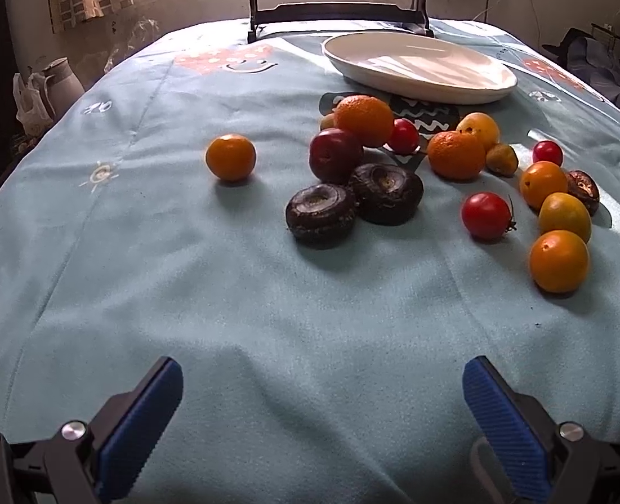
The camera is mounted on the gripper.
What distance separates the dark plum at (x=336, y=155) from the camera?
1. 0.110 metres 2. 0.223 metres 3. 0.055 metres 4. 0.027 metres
2.
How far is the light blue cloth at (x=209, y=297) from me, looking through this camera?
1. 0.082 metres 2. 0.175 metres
2.
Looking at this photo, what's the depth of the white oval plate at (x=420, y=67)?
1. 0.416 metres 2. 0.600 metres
1.
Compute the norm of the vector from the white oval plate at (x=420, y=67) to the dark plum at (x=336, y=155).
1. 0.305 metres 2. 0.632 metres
1.
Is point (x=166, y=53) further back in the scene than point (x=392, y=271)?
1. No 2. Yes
2.
